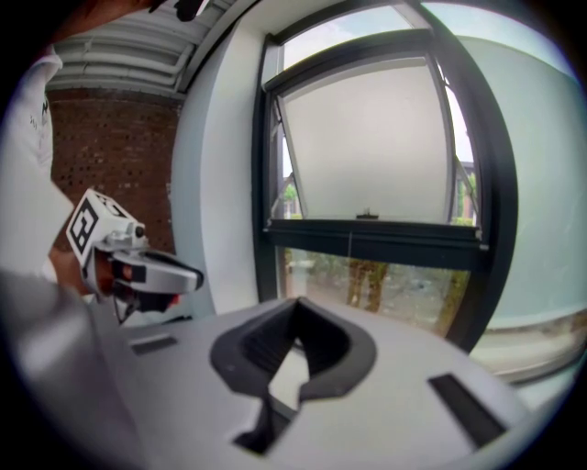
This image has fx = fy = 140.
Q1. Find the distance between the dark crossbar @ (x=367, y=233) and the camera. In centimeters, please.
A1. 40.1 centimeters

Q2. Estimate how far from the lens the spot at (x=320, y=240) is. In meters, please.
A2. 0.500 meters

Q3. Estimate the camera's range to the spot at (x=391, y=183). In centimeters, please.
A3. 55.7 centimeters

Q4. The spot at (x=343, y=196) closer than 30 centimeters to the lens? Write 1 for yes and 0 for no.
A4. 0

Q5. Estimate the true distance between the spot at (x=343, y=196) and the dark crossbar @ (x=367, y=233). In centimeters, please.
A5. 38.1 centimeters

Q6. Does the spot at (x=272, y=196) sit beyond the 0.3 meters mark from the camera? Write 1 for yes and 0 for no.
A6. 1

